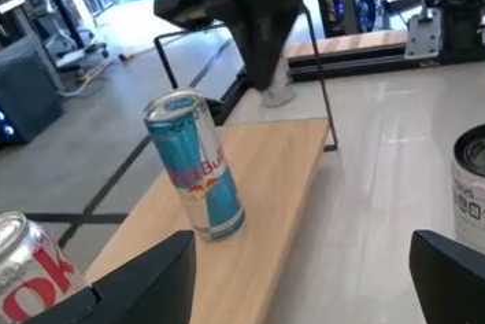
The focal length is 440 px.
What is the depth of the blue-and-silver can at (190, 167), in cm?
38.6
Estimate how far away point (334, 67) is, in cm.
73.9
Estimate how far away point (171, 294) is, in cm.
8.7
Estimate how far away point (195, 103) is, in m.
0.37
